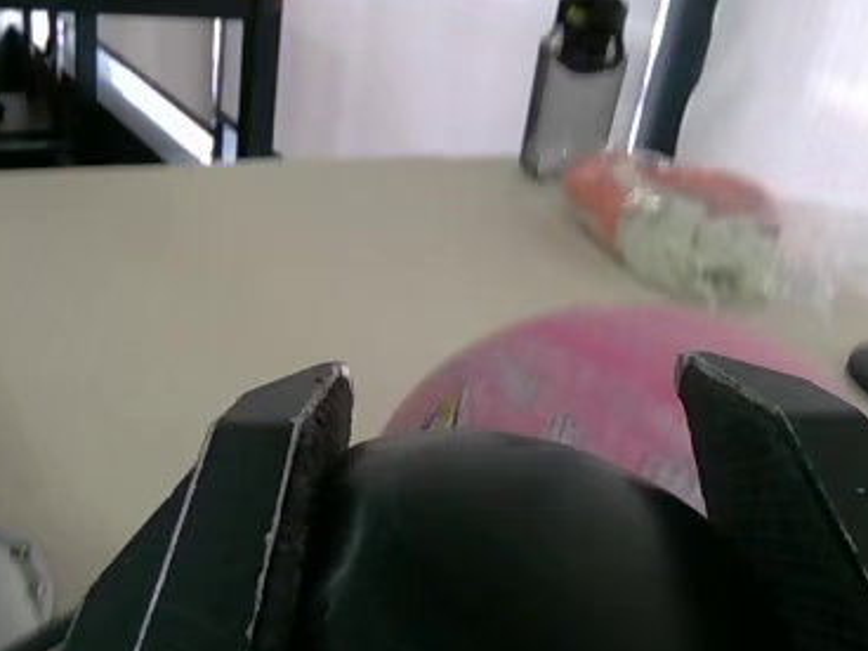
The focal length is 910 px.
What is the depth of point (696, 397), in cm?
9.1
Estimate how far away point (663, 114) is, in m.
1.102
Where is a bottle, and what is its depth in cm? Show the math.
Position in the image: (579, 71)
Opposite edges: (539, 64), (620, 79)
Size in the image = √((620 - 539)² + (79 - 64)²) = 82 px
True size ≈ 8.1 cm
Depth = focal length × true size / size in the image = 910 × 8.1 / 82 = 89.9 cm
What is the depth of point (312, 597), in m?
0.066
